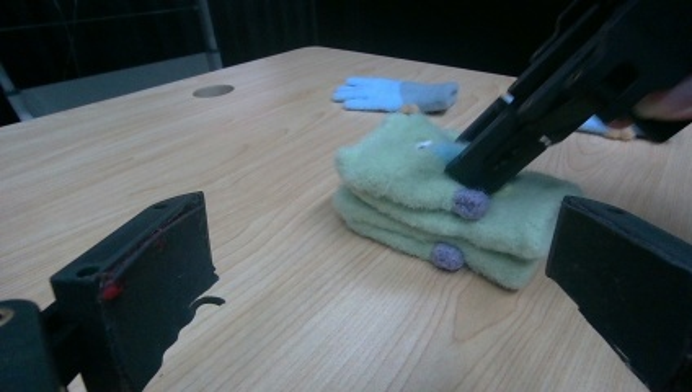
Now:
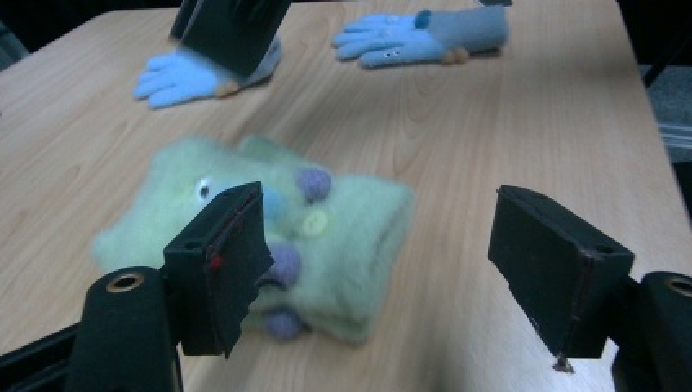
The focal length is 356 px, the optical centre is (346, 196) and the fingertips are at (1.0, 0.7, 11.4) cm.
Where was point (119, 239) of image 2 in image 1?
[364, 152]
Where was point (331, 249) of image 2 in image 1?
[514, 204]
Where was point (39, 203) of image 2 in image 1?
[258, 143]
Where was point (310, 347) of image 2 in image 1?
[466, 282]
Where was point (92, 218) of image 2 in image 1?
[295, 160]
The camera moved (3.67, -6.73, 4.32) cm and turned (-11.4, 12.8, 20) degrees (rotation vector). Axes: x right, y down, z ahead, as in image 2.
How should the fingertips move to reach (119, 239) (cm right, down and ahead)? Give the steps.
Same point in image 1: (364, 152)
Lens distortion: small
With the camera's turn undone = (364, 152) rotated by (11.4, -12.8, -20) degrees = (254, 87)
Parallax in y = 87 - 239 = -152 px
Pixels from centre = 87 - 196 = -109 px
Depth = (focal length · move down - pixels from centre · move ahead) / parallax = (356 · (-6.73) - (-109) · 4.32) / (-152) = (-2395.88 - (-470.88)) / (-152) = -1925 / (-152) = 12.7 cm
Right of the camera = (x - centre x) · depth / focal length = (119 - 346) · 12.7 / 356 = -8.1 cm
Down from the camera = (y - centre y) · depth / focal length = (239 - 196) · 12.7 / 356 = 1.5 cm
From the fingertips = (right, down, depth) - fingertips = (-8.1, 1.5, 12.7) - (1.0, 0.7, 11.4) = (-9.1, 0.8, 1.3) cm
Would the fingertips close on that exact spot? no
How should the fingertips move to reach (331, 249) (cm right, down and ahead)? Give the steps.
Same point in image 1: (514, 204)
Lens distortion: small
With the camera's turn undone = (514, 204) rotated by (11.4, -12.8, -20) degrees = (410, 93)
Parallax in y = 93 - 249 = -156 px
Pixels from centre = 93 - 196 = -103 px
Depth = (focal length · move down - pixels from centre · move ahead) / parallax = (356 · (-6.73) - (-103) · 4.32) / (-156) = (-2395.88 - (-444.96)) / (-156) = -1950.92 / (-156) = 12.5 cm
Right of the camera = (x - centre x) · depth / focal length = (331 - 346) · 12.5 / 356 = -0.5 cm
Down from the camera = (y - centre y) · depth / focal length = (249 - 196) · 12.5 / 356 = 1.9 cm
From the fingertips = (right, down, depth) - fingertips = (-0.5, 1.9, 12.5) - (1.0, 0.7, 11.4) = (-1.5, 1.2, 1.1) cm
Would the fingertips close on that exact spot? maybe
